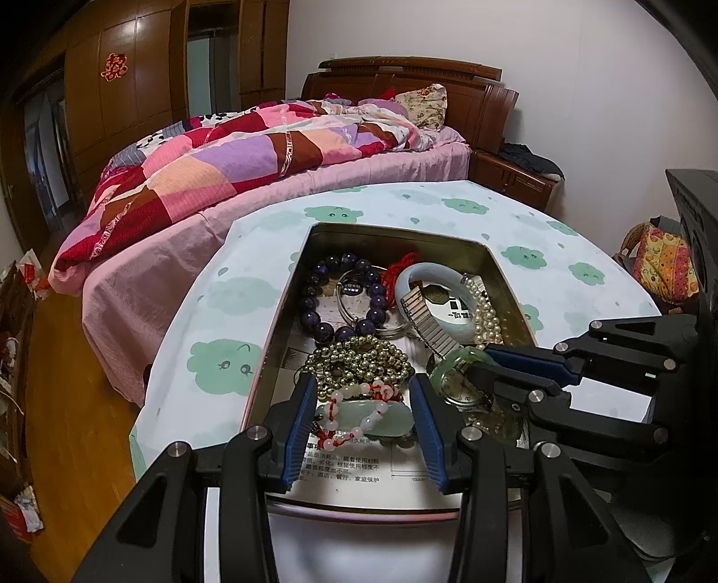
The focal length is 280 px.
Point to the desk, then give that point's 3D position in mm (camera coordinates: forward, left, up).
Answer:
(453, 211), at (341, -124, 132)

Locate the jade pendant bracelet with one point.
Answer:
(375,415)

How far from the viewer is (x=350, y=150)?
3.095 feet

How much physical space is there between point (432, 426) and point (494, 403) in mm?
77

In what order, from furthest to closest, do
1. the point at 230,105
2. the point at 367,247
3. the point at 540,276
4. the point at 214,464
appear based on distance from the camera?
the point at 230,105 > the point at 540,276 > the point at 367,247 > the point at 214,464

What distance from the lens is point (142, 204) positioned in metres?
0.514

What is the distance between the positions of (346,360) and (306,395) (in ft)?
0.178

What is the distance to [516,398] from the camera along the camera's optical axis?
0.107 meters

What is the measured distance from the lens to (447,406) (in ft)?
0.303

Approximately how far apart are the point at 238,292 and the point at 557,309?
11.71 inches

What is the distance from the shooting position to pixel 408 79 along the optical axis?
1.454 meters

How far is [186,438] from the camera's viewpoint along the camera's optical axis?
0.388 ft

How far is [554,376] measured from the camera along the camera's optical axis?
0.108m

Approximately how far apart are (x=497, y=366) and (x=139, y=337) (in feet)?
2.630

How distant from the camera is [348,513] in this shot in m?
0.073

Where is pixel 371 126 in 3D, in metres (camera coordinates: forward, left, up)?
(1.104, -0.047, 0.866)

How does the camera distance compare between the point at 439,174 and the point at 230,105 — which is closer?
the point at 439,174

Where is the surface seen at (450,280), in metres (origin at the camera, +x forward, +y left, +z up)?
(0.219, -0.073, 0.024)

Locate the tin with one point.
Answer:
[287, 323]

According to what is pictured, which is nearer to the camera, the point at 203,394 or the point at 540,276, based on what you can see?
the point at 203,394
